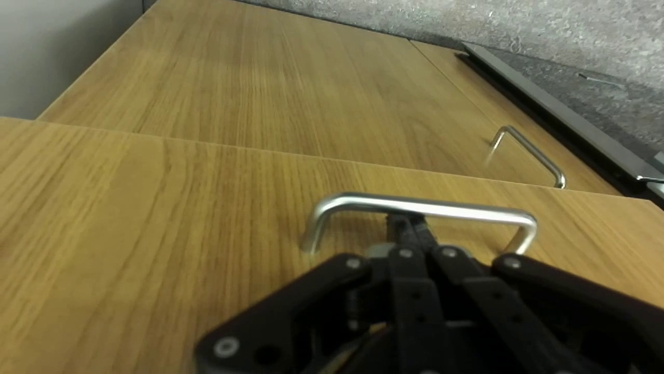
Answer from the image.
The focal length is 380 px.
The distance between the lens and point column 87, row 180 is 0.170m.
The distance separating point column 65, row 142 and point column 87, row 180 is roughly 0.033m.
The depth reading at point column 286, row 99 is 0.409m.
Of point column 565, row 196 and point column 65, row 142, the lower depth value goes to point column 65, row 142.
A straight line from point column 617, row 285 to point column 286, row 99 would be 0.324m long.
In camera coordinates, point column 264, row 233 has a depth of 0.170m.
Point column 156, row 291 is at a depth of 0.135m.
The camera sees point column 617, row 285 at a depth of 0.197m.
